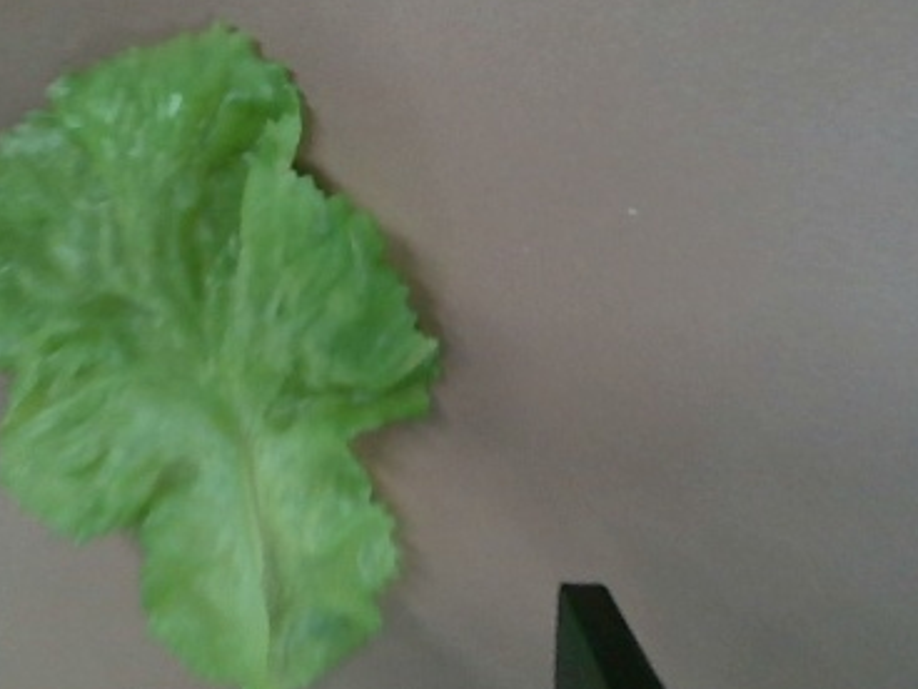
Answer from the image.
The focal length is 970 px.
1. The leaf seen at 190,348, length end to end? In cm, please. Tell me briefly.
15 centimetres end to end.
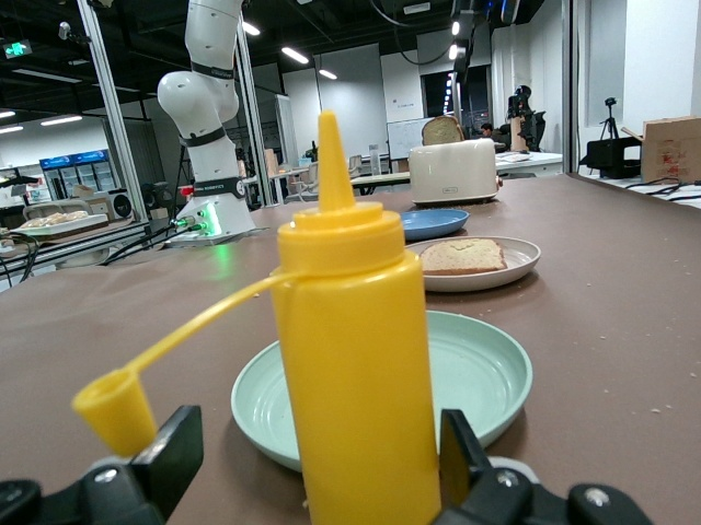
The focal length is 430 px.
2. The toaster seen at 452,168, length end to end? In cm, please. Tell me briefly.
23 centimetres end to end.
